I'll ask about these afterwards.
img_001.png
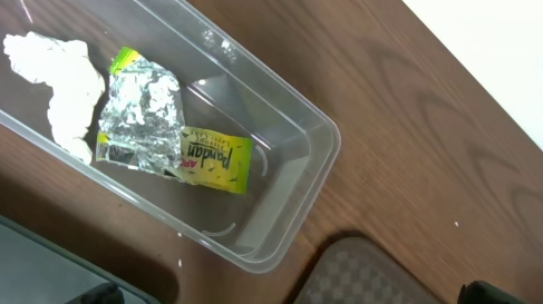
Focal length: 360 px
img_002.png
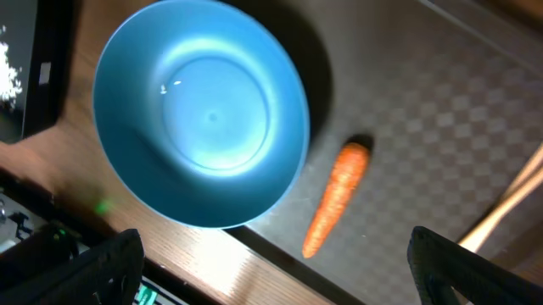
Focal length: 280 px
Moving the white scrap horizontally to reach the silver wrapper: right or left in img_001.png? right
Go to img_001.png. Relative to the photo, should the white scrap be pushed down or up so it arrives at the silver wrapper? down
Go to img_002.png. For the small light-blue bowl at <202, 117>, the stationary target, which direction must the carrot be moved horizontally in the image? left
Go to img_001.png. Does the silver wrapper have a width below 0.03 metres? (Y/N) N
